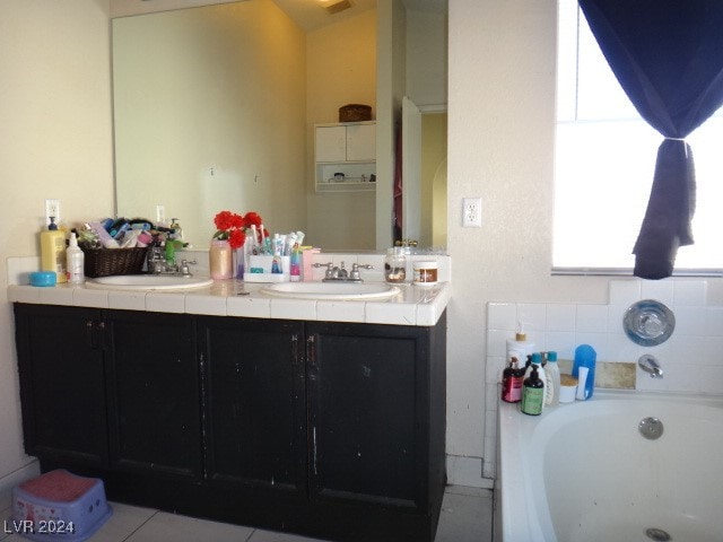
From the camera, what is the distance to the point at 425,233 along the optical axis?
6.42ft

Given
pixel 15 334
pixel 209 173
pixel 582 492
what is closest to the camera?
pixel 582 492

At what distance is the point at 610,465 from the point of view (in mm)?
1597

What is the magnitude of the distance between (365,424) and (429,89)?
1.31 metres

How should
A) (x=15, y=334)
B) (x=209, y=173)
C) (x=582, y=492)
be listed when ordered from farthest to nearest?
1. (x=209, y=173)
2. (x=15, y=334)
3. (x=582, y=492)

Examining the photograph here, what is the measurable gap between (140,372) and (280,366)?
21.2 inches

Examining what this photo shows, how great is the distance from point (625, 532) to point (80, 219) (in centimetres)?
239

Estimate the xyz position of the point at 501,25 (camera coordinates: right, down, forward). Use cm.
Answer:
(52, -91, 179)

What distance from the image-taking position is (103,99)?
7.33ft

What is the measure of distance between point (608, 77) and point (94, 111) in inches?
86.2

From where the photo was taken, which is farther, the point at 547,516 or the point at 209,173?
the point at 209,173

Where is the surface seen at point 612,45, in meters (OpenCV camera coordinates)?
(0.87, -0.78, 1.66)

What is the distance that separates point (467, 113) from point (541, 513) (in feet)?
4.55

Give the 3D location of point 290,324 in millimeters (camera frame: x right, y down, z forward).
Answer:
(-222, 169, 1510)

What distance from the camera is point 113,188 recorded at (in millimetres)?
2297

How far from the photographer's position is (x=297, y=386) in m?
1.52

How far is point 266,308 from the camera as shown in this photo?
1511mm

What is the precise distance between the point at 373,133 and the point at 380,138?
1.4 inches

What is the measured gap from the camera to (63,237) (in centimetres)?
195

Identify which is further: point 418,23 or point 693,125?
point 418,23

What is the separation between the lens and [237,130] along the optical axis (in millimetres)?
2285

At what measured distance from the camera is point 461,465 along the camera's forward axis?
193 centimetres

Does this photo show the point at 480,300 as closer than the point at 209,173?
Yes
